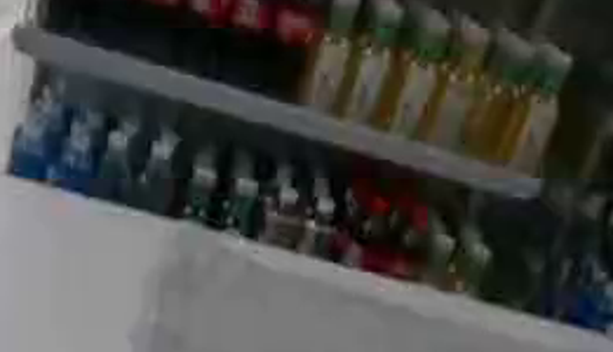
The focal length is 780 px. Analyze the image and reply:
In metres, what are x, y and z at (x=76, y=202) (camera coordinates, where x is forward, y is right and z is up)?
(0.503, -0.152, -0.018)

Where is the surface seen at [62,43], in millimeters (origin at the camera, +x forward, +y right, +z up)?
(1199, -377, 202)

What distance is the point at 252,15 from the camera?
123.3cm

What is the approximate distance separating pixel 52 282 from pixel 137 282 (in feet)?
0.162

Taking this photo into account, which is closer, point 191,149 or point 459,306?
point 459,306

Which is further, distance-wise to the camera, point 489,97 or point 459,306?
point 489,97

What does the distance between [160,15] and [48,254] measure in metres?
0.869

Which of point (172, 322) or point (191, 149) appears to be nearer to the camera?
point (172, 322)

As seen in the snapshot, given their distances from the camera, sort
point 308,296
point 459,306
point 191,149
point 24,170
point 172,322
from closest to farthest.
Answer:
point 172,322, point 308,296, point 459,306, point 24,170, point 191,149

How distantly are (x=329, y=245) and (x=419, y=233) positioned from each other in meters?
0.153

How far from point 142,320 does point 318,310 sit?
121 millimetres

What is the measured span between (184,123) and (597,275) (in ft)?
2.684

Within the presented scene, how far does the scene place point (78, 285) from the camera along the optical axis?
0.405 meters

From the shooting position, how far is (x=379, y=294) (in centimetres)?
52.2

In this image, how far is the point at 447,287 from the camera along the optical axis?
139.9cm

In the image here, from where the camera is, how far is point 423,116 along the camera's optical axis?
1314mm

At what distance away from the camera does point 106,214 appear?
19.82 inches

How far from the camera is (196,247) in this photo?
19.52 inches

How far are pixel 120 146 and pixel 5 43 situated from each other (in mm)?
232

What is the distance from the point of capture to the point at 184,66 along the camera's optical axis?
1.239 metres

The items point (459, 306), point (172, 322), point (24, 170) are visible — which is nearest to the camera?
point (172, 322)

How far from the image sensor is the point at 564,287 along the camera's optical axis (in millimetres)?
1308

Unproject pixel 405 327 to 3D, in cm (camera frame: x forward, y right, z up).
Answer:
(48.8, 6.1, -9.6)
